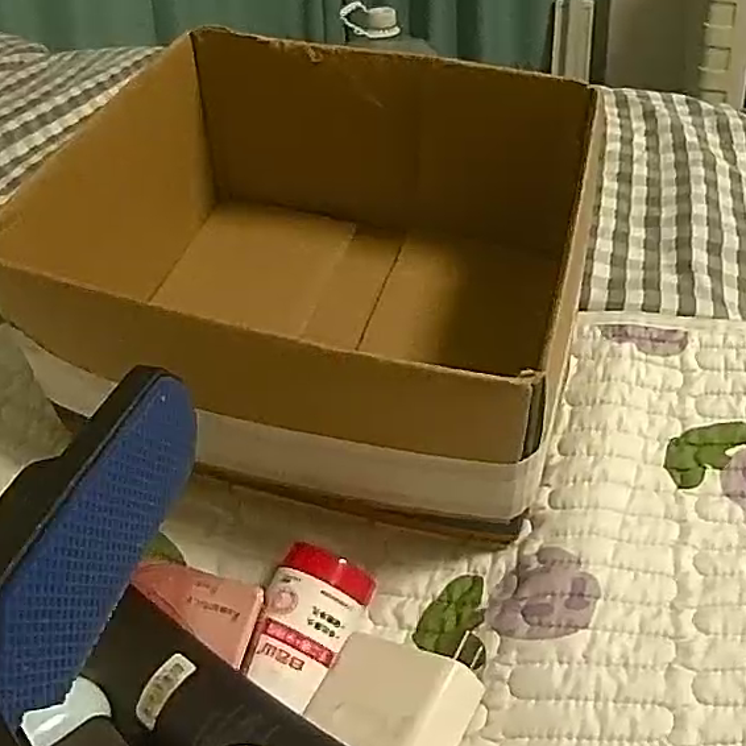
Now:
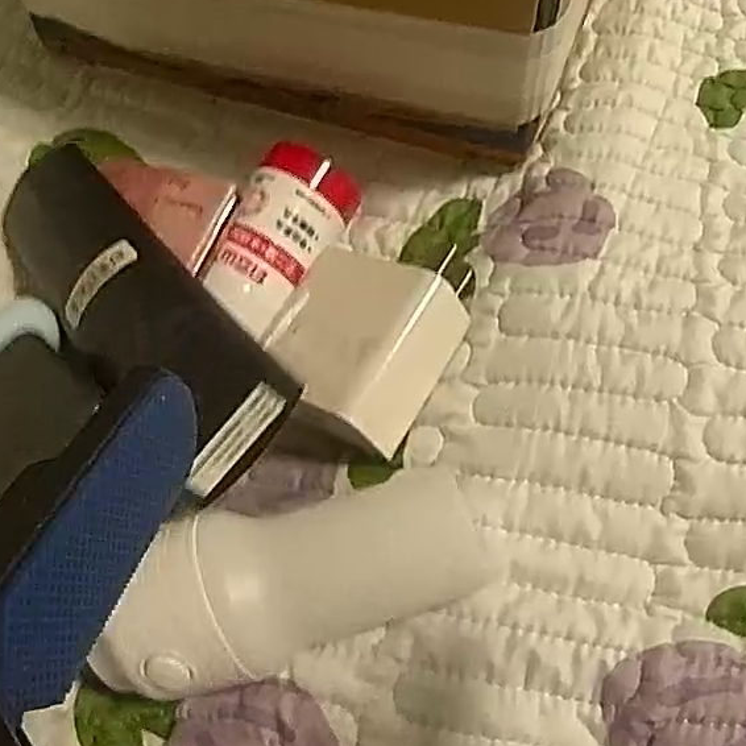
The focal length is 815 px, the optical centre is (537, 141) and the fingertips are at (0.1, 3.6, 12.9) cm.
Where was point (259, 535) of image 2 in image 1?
out of view
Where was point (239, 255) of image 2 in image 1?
[277, 647]
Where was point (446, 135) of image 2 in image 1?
[444, 523]
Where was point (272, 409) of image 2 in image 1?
out of view
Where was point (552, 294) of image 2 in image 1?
[553, 663]
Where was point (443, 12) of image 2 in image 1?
[439, 450]
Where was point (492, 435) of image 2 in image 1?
out of view
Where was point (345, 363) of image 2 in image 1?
[388, 736]
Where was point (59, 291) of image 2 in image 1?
[127, 686]
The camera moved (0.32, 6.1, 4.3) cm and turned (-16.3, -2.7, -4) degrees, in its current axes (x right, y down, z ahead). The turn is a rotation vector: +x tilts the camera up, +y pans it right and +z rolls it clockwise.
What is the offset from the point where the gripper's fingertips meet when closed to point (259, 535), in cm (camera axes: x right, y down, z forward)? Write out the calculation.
Same point in image 1: out of view, so can't triangulate
Depth by eye ~ 17.0 cm
Right of the camera ~ -6.6 cm
Down from the camera ~ 9.4 cm
From the fingertips = (right, down, depth) - fingertips = (-6.6, 9.4, 17.0) - (0.1, 3.6, 12.9) = (-6.7, 5.8, 4.1) cm
Between the fingers? no
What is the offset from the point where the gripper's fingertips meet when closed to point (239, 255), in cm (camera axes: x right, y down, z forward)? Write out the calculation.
Same point in image 1: (277, 647)
Lens distortion: too large to triangulate
Depth by eye ~ 23.0 cm
Right of the camera ~ -8.9 cm
Down from the camera ~ 3.4 cm
From the fingertips = (right, down, depth) - fingertips = (-8.9, 3.4, 23.0) - (0.1, 3.6, 12.9) = (-9.0, -0.2, 10.1) cm
Between the fingers? no
